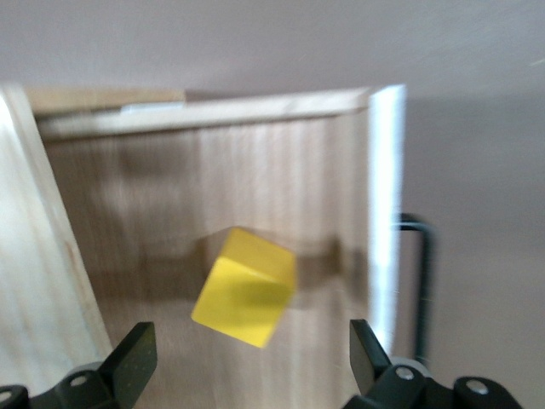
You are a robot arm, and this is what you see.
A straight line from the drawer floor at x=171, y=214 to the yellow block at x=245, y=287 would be 7 centimeters long.
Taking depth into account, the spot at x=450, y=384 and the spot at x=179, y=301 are 36 centimeters apart.
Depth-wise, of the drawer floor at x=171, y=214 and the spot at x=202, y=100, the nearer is the drawer floor at x=171, y=214.
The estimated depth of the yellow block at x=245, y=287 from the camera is 18 centimeters.
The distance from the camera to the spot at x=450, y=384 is 40 centimeters.
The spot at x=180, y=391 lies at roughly 26 centimeters from the camera.
